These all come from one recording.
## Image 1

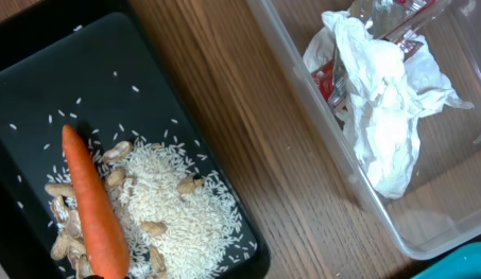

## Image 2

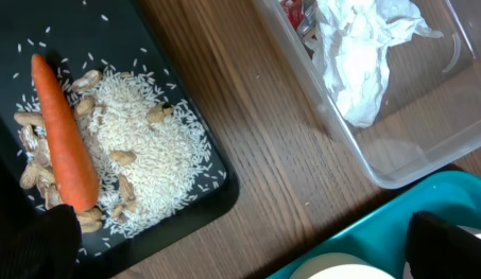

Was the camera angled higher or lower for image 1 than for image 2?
Higher

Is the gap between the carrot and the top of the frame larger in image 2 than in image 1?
No

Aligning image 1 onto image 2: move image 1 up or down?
Up

